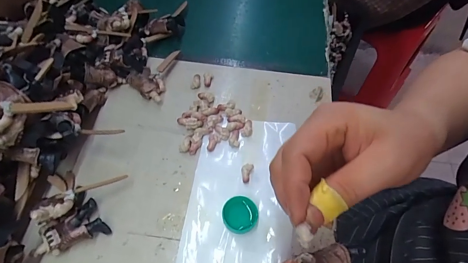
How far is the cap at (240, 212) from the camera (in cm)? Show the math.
Edge pixels: (240, 195), (240, 234)
Physical size ≈ 3.6 cm
Size in the image = 234 - 195 = 39 px
Focal length ≈ 300 px
Distance = focal length × physical size / size in the image = 300 × 3.6 / 39 = 27.7 cm
